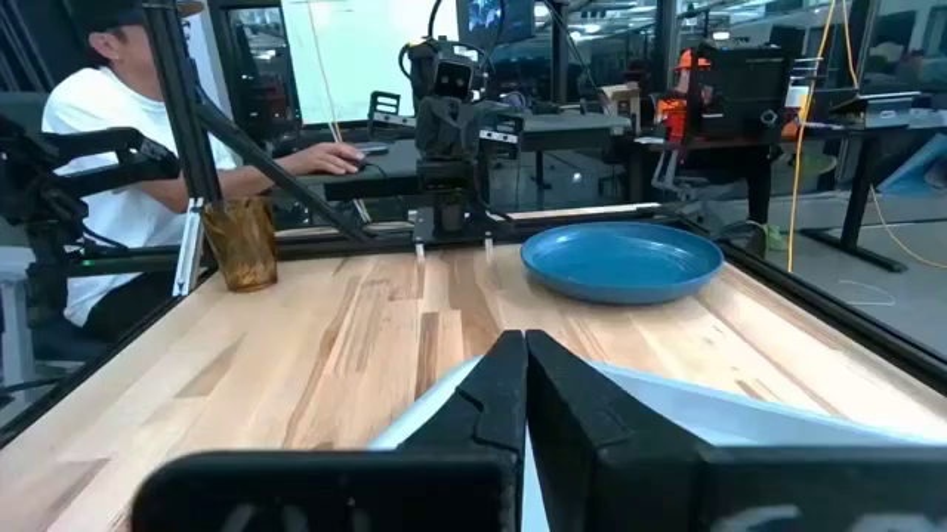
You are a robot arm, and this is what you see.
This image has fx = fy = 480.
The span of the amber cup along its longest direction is 12.4cm.
